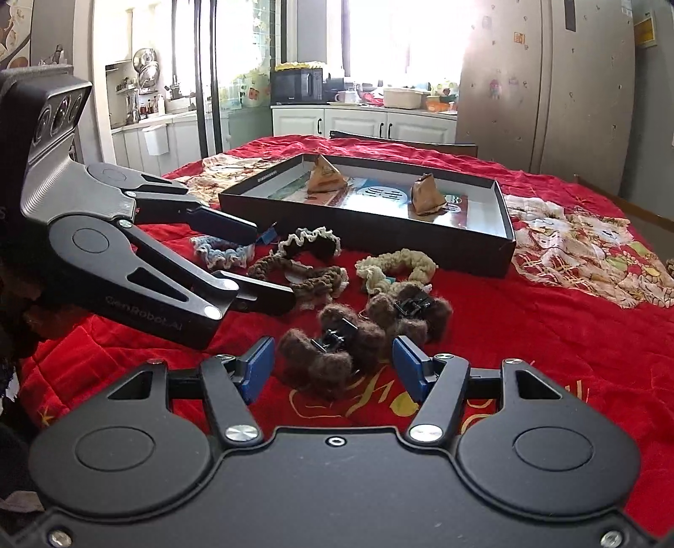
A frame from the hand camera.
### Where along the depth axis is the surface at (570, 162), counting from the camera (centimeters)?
Around 112.9 cm

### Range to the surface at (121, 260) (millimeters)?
Around 109 mm

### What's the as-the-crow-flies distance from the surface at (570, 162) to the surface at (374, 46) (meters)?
Around 1.716 m

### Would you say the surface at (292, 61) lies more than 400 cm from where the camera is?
No

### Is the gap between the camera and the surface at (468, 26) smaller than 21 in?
No

